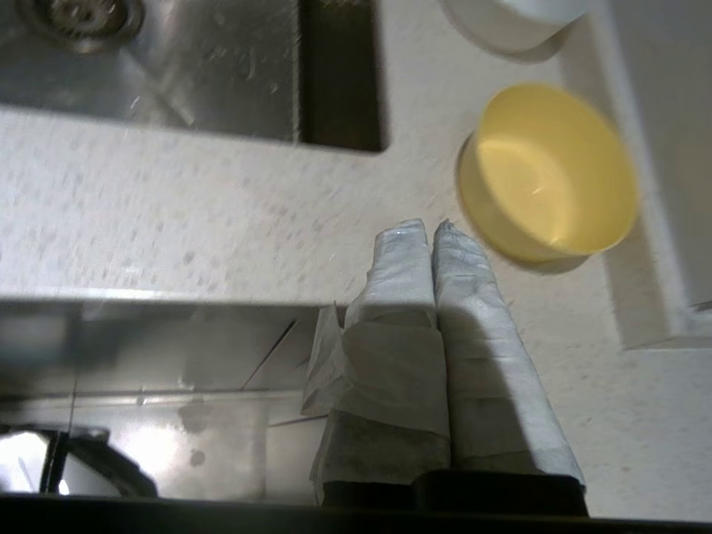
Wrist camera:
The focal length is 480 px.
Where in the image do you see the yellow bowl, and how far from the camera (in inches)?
548,172, 14.2 inches
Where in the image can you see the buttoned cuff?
Not found
